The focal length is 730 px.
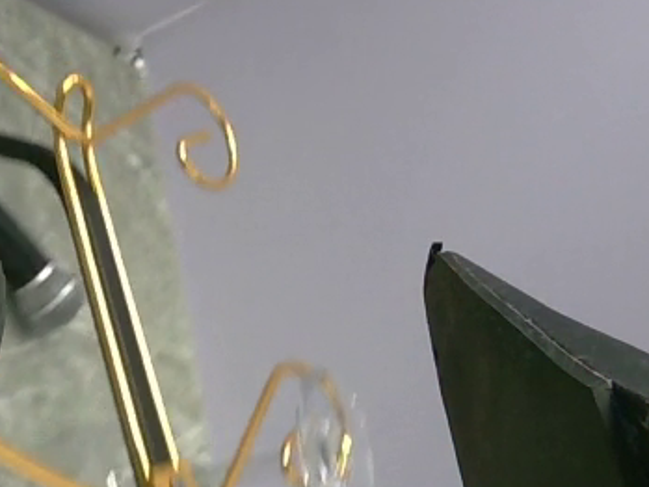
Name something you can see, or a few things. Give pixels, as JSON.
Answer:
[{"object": "wine glass rack", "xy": [123, 341]}]

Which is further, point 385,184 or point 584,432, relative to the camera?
point 385,184

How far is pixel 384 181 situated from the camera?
0.695m

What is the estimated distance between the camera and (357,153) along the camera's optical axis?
2.332 ft

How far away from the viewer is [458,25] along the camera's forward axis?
0.687 metres

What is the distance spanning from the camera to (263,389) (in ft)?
2.336

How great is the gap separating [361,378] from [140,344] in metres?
0.439

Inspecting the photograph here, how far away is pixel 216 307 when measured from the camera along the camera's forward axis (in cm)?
74.8

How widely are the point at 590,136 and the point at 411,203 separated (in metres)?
0.159

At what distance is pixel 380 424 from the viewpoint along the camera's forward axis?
0.660 meters

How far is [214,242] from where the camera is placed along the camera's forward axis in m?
0.761

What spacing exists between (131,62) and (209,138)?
166 mm

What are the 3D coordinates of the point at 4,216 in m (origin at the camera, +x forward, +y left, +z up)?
(0.522, 0.238, 0.019)

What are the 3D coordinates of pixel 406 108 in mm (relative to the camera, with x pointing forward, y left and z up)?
(697, -76, 128)

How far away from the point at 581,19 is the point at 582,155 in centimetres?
12.0

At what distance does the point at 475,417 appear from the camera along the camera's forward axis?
124 mm

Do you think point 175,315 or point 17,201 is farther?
point 175,315

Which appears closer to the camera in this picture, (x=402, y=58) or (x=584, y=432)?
(x=584, y=432)
